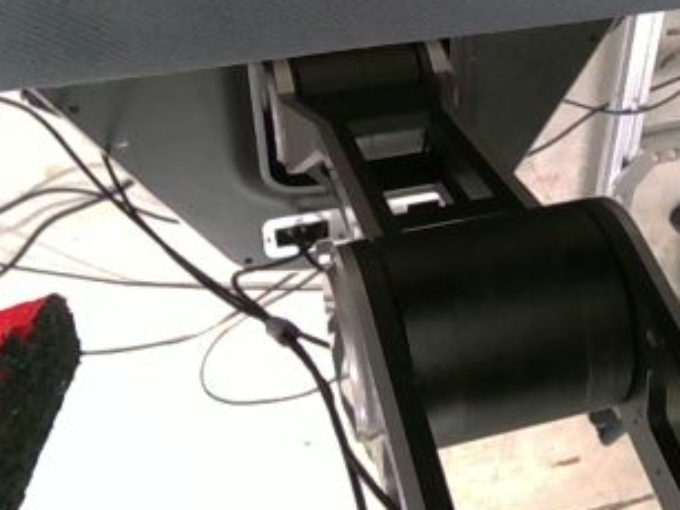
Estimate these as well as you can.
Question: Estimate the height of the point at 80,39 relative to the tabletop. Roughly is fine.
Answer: Its height is 0 millimeters.

